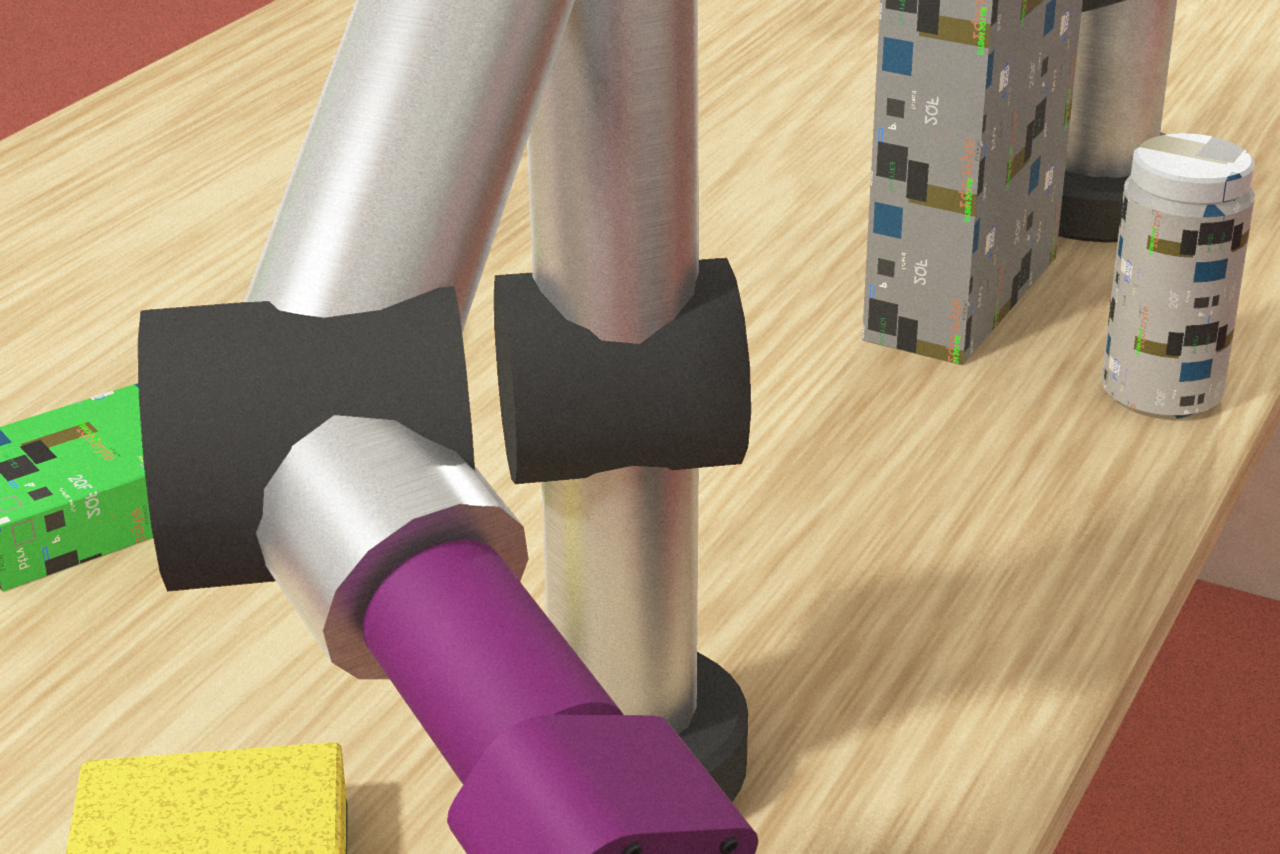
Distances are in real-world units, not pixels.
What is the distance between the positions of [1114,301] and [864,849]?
409 mm

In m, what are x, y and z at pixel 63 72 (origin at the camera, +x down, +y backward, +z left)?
(-0.607, -3.638, 0.987)

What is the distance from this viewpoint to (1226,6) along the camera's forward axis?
173.4 centimetres

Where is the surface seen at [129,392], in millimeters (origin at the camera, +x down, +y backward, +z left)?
(-18, -1127, 271)

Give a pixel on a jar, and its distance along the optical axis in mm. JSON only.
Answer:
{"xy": [1178, 275], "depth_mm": 1119}

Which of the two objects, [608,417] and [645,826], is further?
[608,417]

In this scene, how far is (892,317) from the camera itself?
48.43 inches

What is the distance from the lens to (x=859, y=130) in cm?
151.8

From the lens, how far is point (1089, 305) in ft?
4.217

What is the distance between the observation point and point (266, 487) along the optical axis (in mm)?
572

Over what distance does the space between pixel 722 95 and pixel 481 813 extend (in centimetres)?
113.1

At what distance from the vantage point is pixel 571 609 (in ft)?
2.775

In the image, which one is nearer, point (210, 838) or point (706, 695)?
point (210, 838)

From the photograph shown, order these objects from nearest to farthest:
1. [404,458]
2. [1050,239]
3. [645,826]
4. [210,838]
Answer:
[645,826] → [404,458] → [210,838] → [1050,239]

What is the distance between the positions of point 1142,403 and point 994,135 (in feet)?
0.550

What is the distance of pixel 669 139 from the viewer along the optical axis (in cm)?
75.0

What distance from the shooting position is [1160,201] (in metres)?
1.109

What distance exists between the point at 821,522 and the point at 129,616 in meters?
0.346
